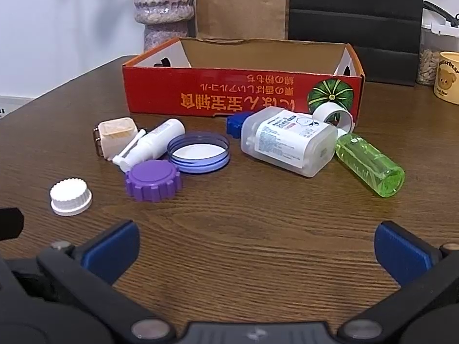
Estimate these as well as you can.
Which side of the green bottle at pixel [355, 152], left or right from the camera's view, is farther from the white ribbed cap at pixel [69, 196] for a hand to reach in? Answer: right
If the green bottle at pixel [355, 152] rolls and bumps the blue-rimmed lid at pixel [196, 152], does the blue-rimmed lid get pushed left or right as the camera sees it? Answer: left
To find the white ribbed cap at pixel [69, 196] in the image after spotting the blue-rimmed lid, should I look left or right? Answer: left
